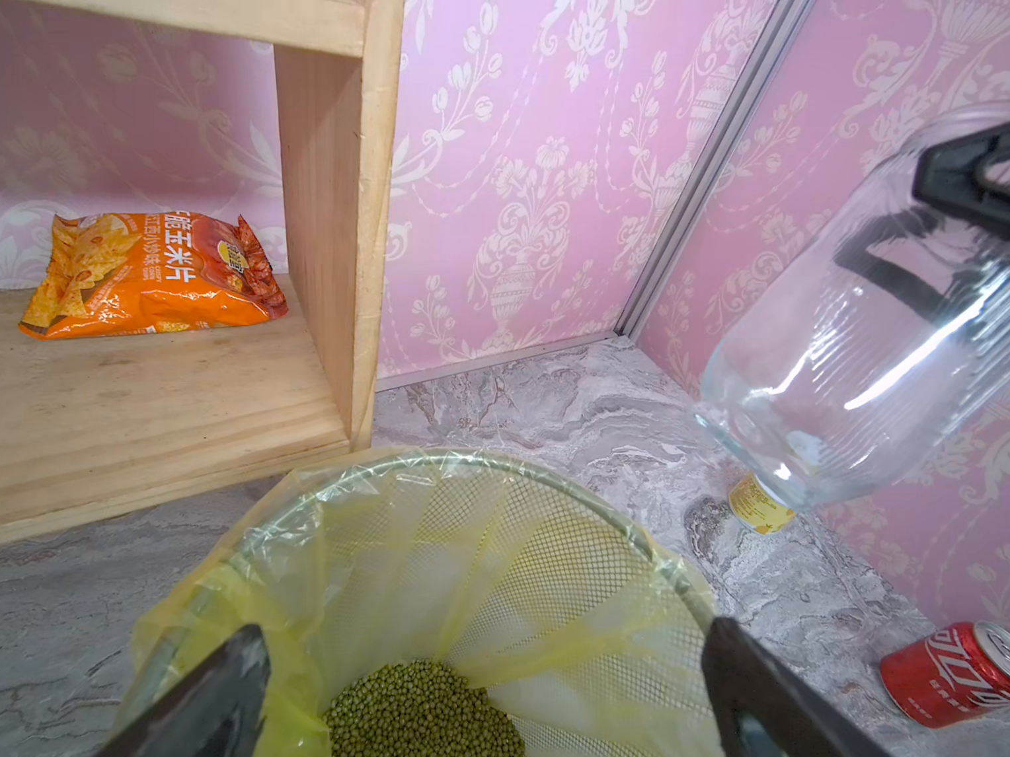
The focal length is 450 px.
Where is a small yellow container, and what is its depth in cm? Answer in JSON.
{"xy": [763, 513], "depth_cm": 59.4}
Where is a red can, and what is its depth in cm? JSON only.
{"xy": [970, 670], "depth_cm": 42.2}
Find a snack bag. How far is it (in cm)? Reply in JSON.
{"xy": [172, 271], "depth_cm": 30.2}
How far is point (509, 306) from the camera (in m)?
0.724
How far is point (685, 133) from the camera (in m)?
0.679
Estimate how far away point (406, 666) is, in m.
0.362
